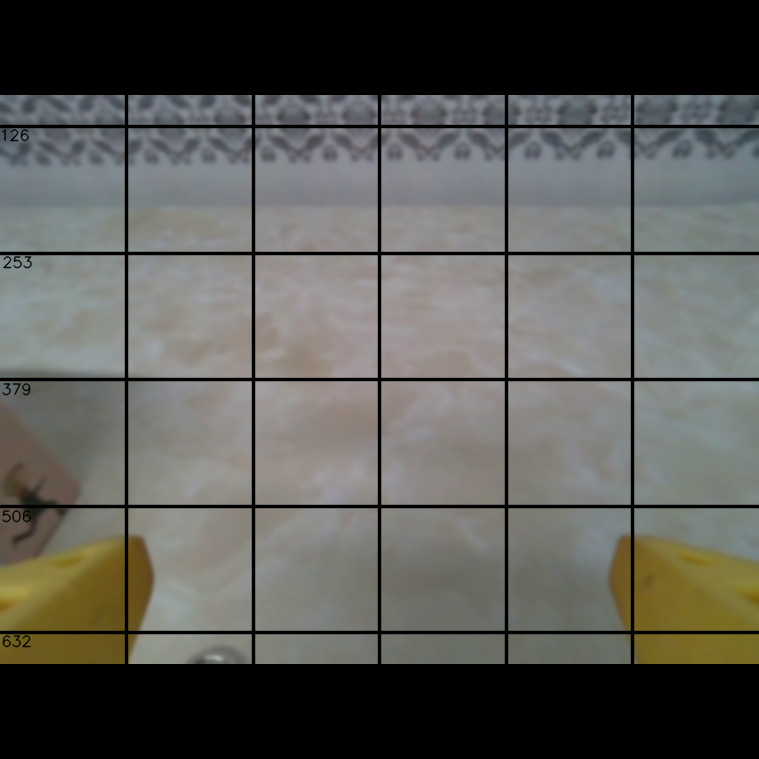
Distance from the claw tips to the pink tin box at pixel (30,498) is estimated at 17.6 cm.
